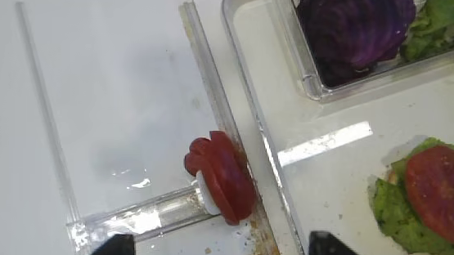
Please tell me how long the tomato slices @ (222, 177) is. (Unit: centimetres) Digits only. 8.0
